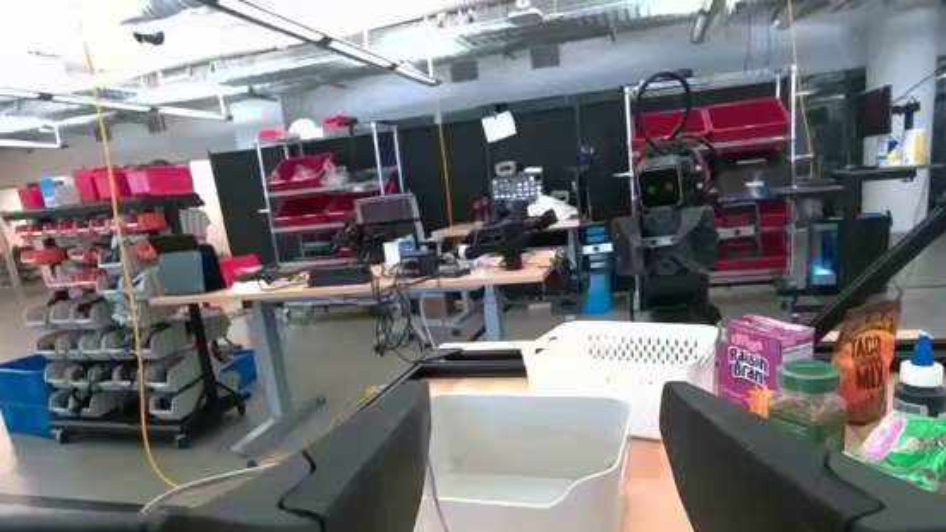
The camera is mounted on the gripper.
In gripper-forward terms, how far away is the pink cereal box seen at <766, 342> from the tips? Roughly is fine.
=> 35 cm
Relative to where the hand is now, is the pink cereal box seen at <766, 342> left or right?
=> right
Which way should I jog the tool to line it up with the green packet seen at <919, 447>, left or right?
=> right
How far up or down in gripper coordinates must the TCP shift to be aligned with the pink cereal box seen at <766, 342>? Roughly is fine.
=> down by 13 cm
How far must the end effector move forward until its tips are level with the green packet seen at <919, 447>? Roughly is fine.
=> 14 cm
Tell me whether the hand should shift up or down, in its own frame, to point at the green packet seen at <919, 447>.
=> down
